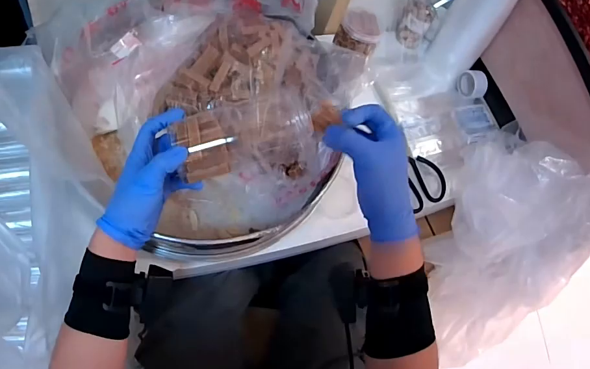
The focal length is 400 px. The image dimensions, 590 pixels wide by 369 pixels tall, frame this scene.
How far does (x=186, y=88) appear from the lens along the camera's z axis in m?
0.54

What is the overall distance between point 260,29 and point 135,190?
0.32m

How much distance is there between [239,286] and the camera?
608 millimetres

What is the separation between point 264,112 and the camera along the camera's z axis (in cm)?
55.0

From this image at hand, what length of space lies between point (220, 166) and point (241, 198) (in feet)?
0.51

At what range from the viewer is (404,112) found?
0.73 metres

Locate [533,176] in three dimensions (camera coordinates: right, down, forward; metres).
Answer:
(0.368, 0.008, 0.532)

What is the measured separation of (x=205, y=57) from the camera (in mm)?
548

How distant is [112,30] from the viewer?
0.57m

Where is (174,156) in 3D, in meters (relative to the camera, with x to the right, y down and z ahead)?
(-0.120, -0.027, 0.388)

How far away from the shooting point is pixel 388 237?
1.316 feet

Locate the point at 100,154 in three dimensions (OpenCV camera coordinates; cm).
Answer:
(-29.3, -3.9, 55.3)

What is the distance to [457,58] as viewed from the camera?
2.516 ft

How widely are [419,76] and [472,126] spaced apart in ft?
0.52

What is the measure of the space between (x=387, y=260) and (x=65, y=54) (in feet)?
1.71

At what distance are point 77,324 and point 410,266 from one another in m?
0.36

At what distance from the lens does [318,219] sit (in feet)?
1.98

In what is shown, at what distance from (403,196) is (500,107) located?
1.663ft
